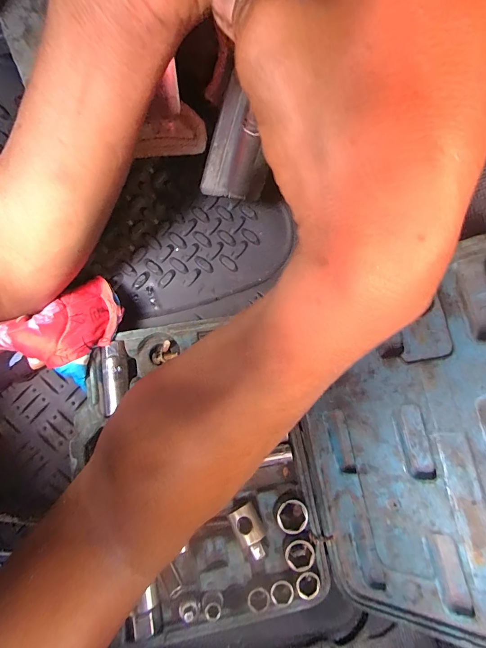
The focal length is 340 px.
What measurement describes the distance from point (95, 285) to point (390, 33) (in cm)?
30.9

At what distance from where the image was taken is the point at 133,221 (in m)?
0.355

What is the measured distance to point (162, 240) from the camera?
1.172ft

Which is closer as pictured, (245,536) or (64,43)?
(64,43)

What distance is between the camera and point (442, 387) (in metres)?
0.221

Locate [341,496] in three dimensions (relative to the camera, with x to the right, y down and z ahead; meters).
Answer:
(0.081, 0.141, 0.276)

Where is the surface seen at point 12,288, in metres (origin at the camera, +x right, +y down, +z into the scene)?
(-0.180, -0.028, 0.265)

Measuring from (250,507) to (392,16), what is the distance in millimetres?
301

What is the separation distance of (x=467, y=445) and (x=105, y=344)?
0.282 metres

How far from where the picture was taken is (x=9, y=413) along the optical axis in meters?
0.309

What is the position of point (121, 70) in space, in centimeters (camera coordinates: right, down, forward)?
(-6.0, -12.5, 16.7)

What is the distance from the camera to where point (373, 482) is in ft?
0.831

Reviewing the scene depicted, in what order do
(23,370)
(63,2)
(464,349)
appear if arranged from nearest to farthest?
(63,2) → (464,349) → (23,370)

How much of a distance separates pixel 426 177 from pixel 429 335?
6.71 inches

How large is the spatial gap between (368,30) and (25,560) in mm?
283

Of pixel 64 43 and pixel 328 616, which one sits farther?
pixel 328 616

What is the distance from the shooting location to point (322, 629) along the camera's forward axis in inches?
10.93

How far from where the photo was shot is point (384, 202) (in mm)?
88

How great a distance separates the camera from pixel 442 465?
0.727ft

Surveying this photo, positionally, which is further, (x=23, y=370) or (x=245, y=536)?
(x=23, y=370)

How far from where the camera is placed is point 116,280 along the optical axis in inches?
13.76

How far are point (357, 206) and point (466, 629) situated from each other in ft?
0.909

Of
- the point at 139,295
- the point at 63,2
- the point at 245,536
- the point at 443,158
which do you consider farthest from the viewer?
the point at 139,295
